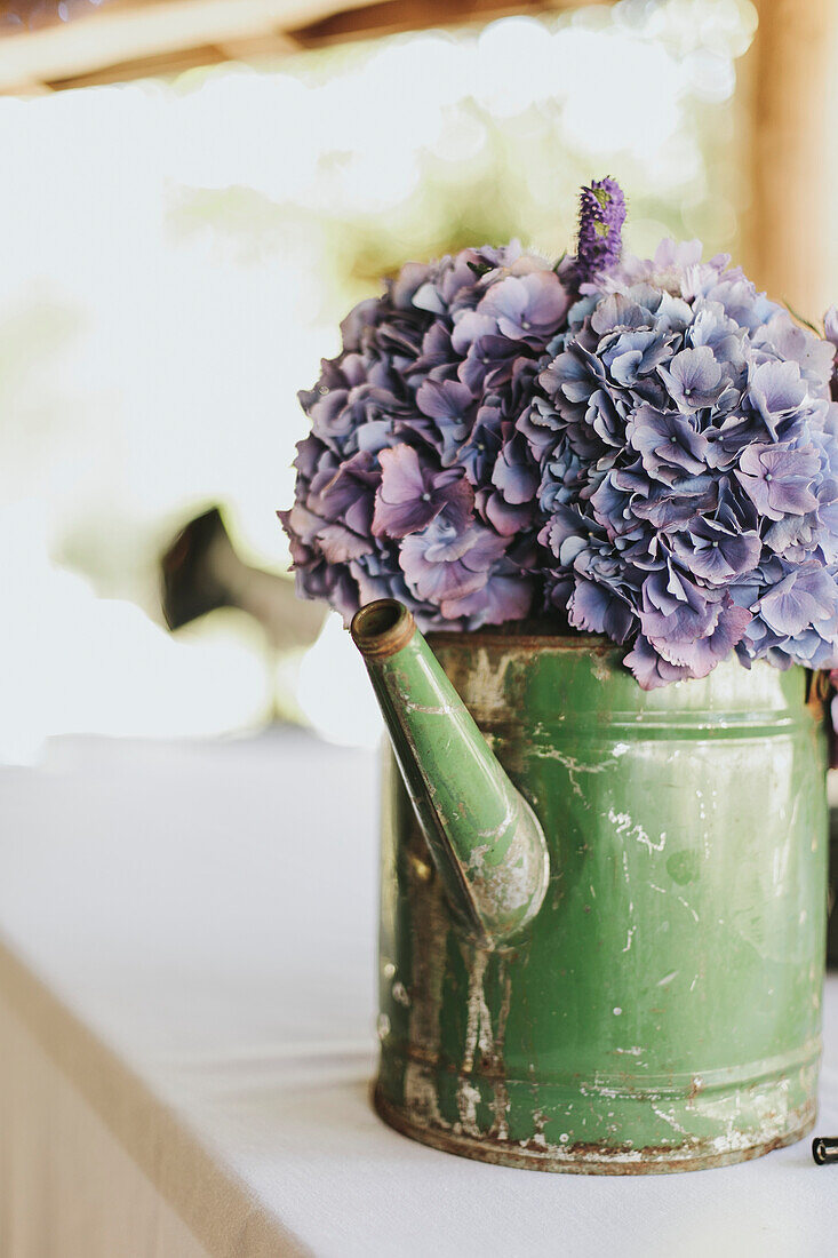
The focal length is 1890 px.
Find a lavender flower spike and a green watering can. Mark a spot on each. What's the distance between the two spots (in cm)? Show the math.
Lavender flower spike: pixel (599, 228), depth ≈ 82.3 cm
Green watering can: pixel (598, 901), depth ≈ 82.3 cm
Offset in the image plane ≈ 29.3 cm
Depth offset = 82.3 - 82.3 = 0.0 cm
Straight-line distance = √(offset in the image plane² + depth offset²) = √(29.3² + 0.0²) = 29.3 cm
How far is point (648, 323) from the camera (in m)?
0.786
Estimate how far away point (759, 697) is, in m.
0.828
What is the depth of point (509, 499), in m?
0.803
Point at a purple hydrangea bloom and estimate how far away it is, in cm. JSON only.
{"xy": [432, 442], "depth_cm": 82.0}
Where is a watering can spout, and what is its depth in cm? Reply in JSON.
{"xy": [454, 782], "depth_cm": 79.1}
